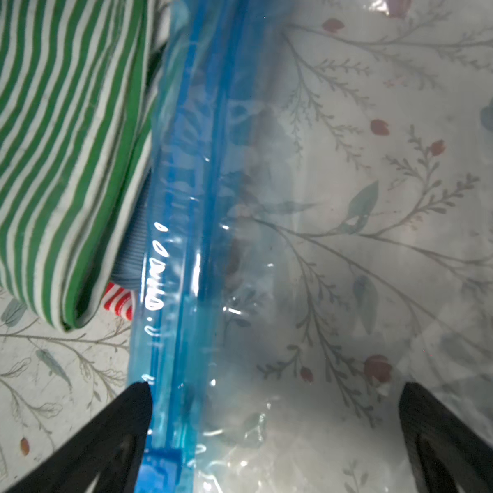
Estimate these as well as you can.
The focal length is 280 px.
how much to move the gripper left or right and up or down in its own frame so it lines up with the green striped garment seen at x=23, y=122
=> Left by 11.1 cm and up by 7.8 cm.
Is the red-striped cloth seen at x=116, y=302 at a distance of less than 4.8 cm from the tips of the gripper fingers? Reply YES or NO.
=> NO.
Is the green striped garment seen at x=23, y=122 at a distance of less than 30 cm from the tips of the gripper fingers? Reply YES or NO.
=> YES.
